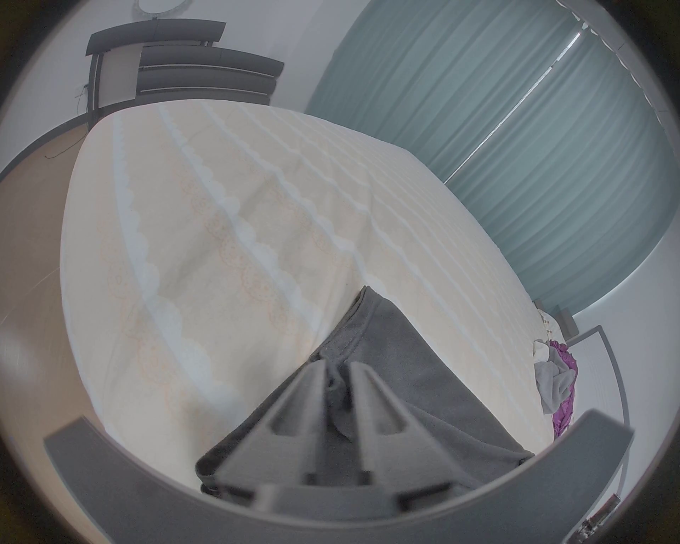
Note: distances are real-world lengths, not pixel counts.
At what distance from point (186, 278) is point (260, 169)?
0.489 feet

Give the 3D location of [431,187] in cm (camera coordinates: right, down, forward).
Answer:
(38.7, -35.7, 67.8)

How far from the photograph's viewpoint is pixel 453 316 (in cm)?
22.1

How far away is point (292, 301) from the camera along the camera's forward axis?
125 millimetres

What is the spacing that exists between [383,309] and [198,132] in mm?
307

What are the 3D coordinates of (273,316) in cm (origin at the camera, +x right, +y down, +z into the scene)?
(-4.2, 2.8, 11.4)

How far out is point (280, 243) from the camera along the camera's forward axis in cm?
14.6

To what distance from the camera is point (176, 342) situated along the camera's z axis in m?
0.075

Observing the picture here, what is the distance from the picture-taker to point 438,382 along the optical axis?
0.420 ft

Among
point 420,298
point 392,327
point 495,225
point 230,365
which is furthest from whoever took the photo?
point 495,225

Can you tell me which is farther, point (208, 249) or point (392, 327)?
point (392, 327)

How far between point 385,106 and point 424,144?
0.480 m

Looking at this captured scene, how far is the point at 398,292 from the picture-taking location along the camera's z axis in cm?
18.8

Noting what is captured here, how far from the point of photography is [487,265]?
1.584 feet

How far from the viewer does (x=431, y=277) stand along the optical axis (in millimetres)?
240

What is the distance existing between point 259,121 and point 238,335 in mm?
357

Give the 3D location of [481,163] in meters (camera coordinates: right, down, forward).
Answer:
(1.055, -0.810, 1.019)

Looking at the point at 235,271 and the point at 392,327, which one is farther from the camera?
the point at 392,327

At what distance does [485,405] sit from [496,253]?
36.10 inches

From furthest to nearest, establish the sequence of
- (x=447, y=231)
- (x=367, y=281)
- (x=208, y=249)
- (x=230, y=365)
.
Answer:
(x=447, y=231) > (x=367, y=281) > (x=208, y=249) > (x=230, y=365)

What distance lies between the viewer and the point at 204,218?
0.117 metres

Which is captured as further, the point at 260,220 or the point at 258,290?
the point at 260,220

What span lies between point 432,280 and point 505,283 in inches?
23.25
